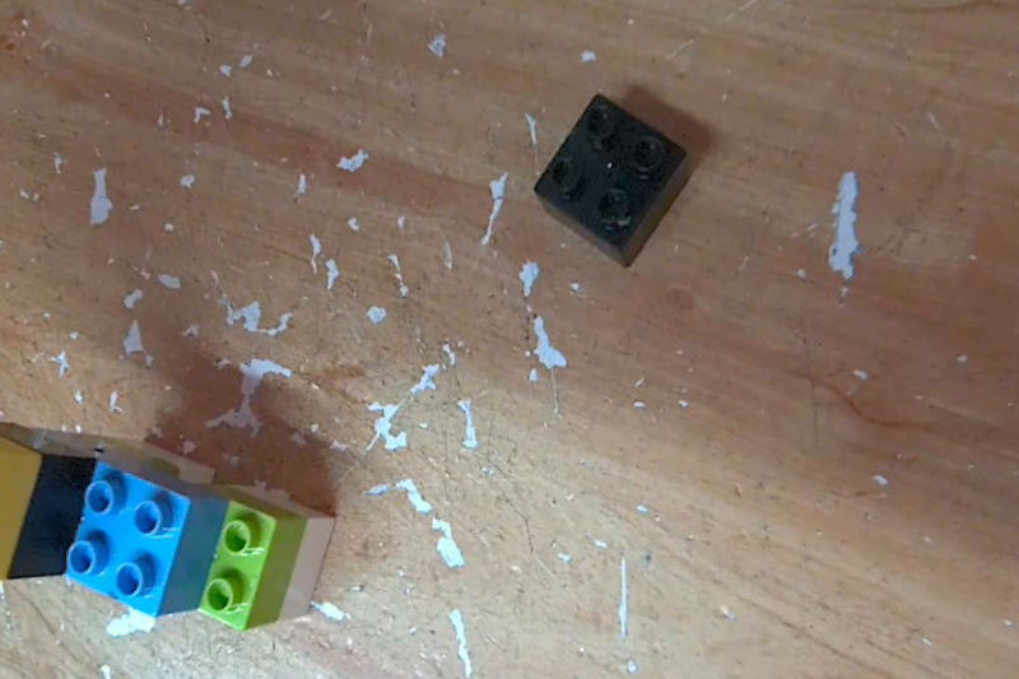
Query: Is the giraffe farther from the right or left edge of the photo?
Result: Right
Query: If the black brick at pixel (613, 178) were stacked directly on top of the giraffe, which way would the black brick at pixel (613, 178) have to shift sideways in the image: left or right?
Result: Left
